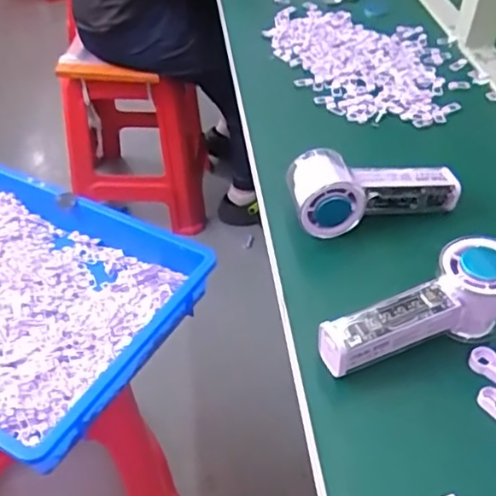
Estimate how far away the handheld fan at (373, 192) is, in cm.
54.5
